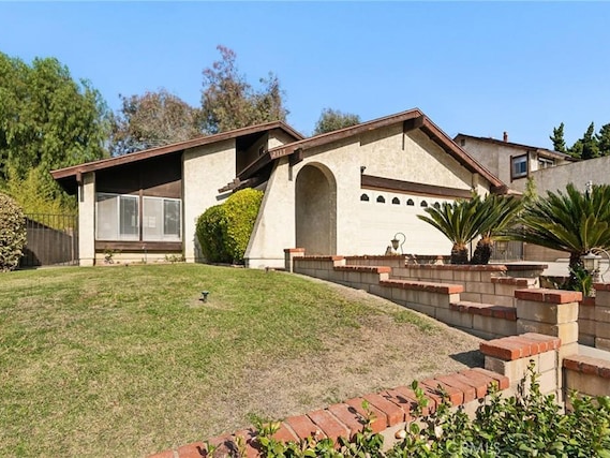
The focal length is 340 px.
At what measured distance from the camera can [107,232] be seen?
487 inches

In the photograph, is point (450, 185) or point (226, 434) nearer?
point (226, 434)

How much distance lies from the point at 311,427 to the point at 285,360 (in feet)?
4.94

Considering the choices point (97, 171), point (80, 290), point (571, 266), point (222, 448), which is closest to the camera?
point (222, 448)

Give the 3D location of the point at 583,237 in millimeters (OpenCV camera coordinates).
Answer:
(4170, 127, 4956)

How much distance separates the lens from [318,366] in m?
3.71

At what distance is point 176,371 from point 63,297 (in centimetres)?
346

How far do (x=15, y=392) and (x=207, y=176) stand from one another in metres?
11.1

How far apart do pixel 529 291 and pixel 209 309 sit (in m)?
4.32

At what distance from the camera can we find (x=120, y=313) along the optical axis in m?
5.01

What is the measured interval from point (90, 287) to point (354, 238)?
7.79 meters

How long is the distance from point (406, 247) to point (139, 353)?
435 inches

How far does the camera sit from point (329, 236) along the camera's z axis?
11.7 meters

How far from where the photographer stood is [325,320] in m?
5.12

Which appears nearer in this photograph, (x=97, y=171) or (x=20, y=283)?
(x=20, y=283)

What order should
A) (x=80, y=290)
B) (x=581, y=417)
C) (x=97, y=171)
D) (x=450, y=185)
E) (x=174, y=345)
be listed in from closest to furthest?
(x=581, y=417)
(x=174, y=345)
(x=80, y=290)
(x=97, y=171)
(x=450, y=185)

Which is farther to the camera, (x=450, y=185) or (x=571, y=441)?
(x=450, y=185)

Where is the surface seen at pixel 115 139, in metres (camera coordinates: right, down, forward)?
(-16.10, -7.59, 29.98)

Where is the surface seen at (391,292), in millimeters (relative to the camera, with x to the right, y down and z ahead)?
(1646, 1191, 6411)

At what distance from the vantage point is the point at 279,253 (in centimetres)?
1056

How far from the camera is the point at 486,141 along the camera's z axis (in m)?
25.7

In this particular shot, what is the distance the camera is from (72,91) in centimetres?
2481

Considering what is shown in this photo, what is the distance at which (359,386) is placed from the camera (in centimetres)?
329
